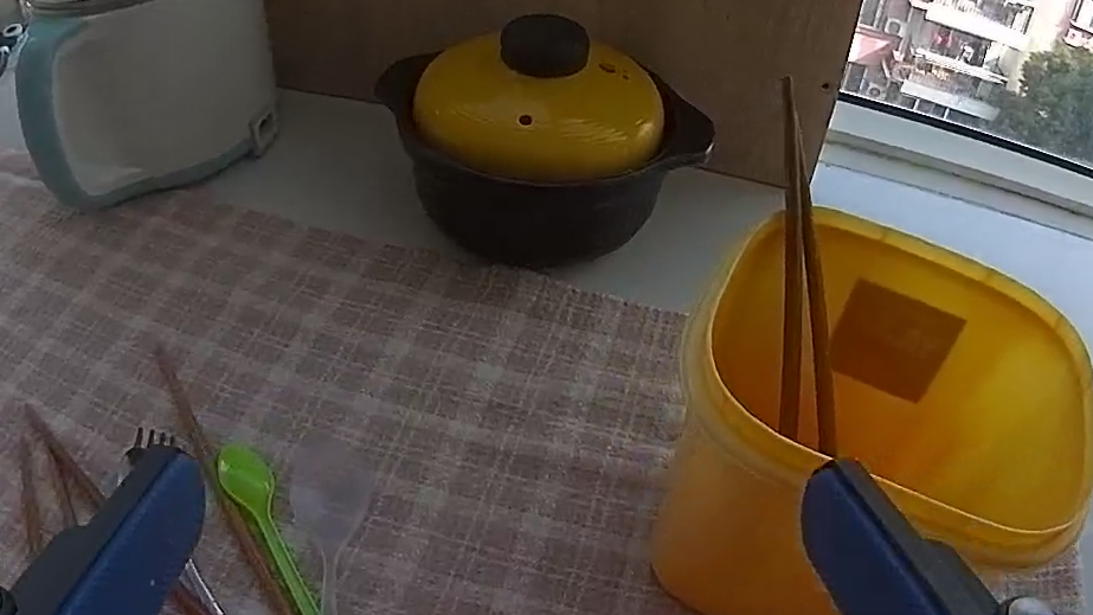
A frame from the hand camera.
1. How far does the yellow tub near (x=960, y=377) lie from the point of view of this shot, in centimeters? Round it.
25cm.
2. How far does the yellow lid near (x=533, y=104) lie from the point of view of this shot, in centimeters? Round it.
38cm.
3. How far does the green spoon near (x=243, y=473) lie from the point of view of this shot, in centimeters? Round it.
31cm.
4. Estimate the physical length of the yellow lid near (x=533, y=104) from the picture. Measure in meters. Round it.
Looks like 0.14m.
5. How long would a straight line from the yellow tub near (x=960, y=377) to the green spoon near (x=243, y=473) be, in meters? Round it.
The distance is about 0.32m.
